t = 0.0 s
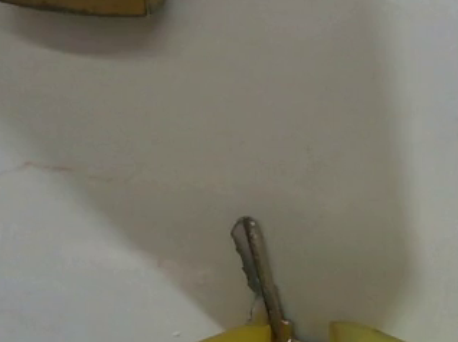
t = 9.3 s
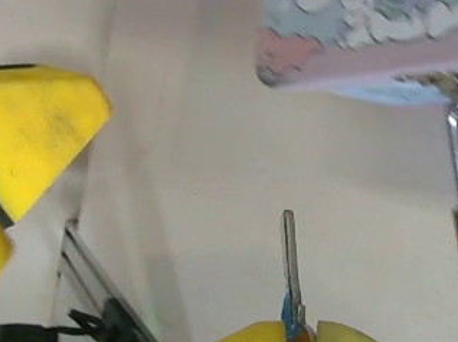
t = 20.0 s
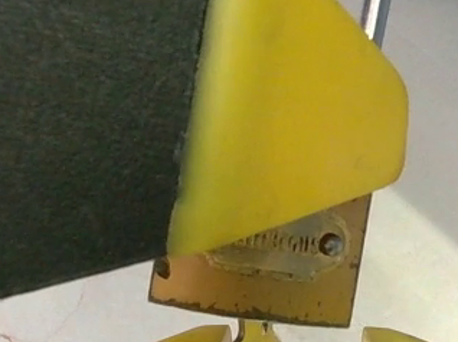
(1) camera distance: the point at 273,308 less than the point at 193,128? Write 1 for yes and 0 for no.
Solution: 0
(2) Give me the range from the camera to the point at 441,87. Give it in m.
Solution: Depth: 0.129 m.
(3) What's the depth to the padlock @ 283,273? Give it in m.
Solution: Around 0.079 m.
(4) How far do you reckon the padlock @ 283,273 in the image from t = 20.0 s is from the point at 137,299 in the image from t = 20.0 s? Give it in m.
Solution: Around 0.098 m, point to point.
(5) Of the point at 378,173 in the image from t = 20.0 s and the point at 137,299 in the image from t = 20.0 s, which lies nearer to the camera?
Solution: The point at 378,173 in the image from t = 20.0 s is the nearer one.
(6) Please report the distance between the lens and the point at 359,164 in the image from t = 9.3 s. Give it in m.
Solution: The camera is 0.285 m from the point at 359,164 in the image from t = 9.3 s.
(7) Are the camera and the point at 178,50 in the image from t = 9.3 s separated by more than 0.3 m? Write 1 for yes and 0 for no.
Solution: 1
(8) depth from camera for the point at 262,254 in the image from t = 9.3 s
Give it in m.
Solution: Around 0.358 m.
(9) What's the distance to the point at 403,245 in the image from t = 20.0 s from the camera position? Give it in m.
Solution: I'd estimate 0.127 m.
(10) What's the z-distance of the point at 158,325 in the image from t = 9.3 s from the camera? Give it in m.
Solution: It's roughly 0.491 m from the lens.
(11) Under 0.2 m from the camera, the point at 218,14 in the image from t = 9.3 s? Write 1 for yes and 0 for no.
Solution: 0
